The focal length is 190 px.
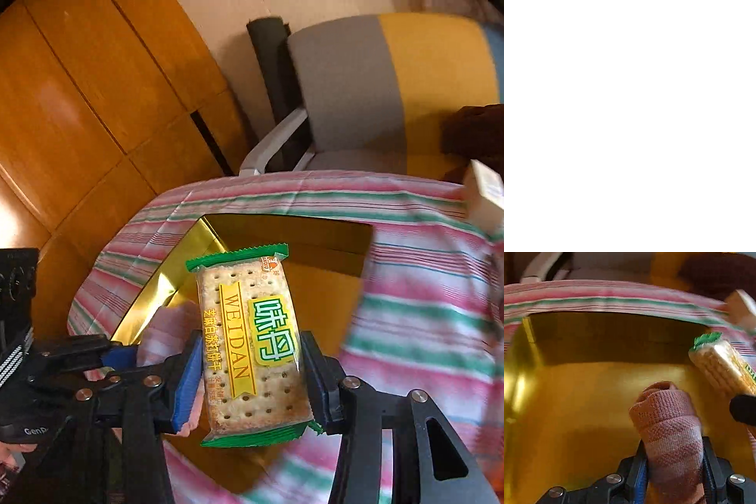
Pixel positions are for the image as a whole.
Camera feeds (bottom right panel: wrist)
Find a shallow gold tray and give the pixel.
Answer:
(559, 409)

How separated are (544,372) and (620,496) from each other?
8.57 inches

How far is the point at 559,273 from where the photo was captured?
2.564 feet

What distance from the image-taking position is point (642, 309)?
0.350 metres

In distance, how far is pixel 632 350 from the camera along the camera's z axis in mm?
287

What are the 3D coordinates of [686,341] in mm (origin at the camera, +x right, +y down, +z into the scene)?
(88, -58, 294)

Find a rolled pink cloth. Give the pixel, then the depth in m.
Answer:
[671, 448], 0.093 m

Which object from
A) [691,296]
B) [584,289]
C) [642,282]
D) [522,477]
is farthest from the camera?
[642,282]

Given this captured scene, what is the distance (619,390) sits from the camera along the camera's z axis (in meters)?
0.248

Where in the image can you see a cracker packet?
(729,371)

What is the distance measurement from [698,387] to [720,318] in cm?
20.1

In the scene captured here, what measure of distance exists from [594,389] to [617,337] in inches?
3.45

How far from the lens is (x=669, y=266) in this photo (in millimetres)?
796

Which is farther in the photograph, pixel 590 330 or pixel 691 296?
pixel 691 296

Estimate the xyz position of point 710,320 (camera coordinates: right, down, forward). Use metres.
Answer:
(0.158, -0.119, 0.356)

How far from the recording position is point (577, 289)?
0.363 metres

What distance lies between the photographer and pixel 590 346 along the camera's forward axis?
28.1 centimetres

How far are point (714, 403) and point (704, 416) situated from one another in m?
0.027

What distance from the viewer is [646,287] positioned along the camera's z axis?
398mm

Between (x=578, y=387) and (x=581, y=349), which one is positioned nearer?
(x=578, y=387)
